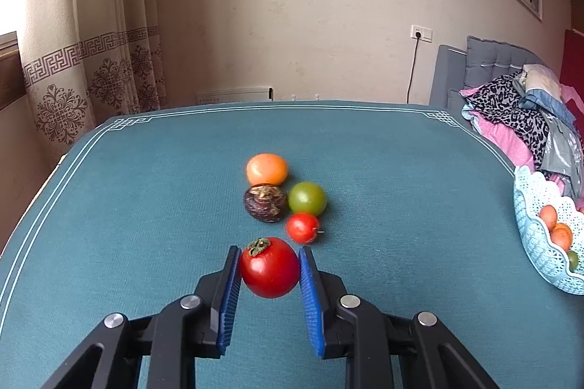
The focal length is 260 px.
How far do you reckon the orange near column 267, row 170 is from the curtain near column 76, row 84?

about 49.4 centimetres

Estimate depth: the curtain.

about 40.5 centimetres

Wider than 4 centimetres? I mean the large red tomato near column 270, row 269. Yes or no?

no

Can you estimate how wide the small red tomato near column 302, row 228 actually is?

about 2.8 centimetres

how far away is the teal table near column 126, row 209 from the camera in this shot

about 23.7 centimetres

What's nearer the camera in this picture, the large red tomato near column 270, row 269 or the green tomato near column 307, row 199?

the large red tomato

Estimate depth: the dark mangosteen.

about 22.7 centimetres

